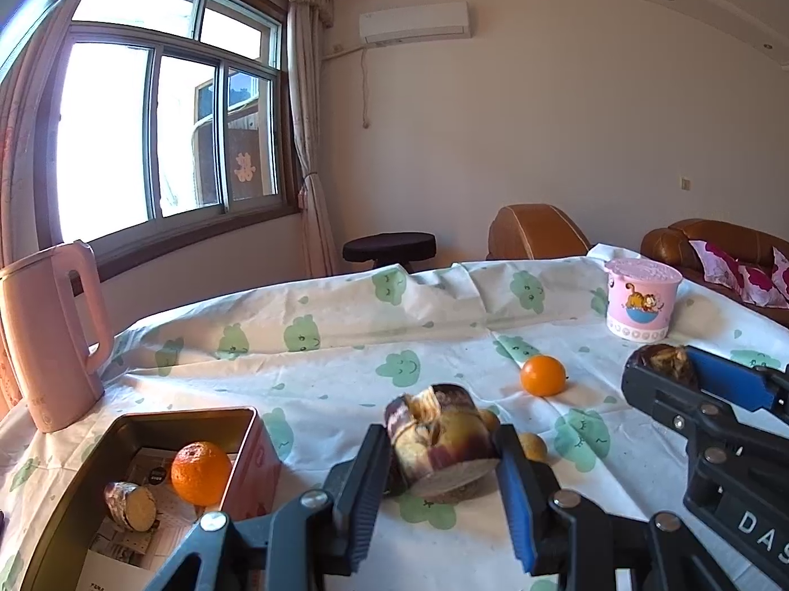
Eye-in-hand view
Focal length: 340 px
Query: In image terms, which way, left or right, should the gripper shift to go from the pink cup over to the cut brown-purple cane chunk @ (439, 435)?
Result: left
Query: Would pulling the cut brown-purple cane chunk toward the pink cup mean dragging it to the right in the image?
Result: yes
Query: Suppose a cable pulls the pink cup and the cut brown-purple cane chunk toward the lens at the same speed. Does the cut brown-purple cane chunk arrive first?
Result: yes
